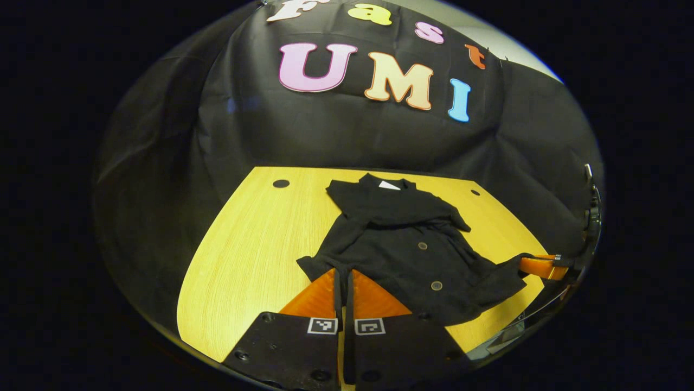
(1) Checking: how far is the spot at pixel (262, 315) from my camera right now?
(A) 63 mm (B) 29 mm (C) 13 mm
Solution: A
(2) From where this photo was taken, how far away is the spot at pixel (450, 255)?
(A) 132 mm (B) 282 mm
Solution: B
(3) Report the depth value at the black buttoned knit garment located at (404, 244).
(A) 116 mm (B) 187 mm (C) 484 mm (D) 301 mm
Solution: D
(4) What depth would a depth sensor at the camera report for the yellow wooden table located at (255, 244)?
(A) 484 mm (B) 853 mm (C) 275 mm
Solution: C
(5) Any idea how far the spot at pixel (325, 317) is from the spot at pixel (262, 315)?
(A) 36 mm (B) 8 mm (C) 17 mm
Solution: A
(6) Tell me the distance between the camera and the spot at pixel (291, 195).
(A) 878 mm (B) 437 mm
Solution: B
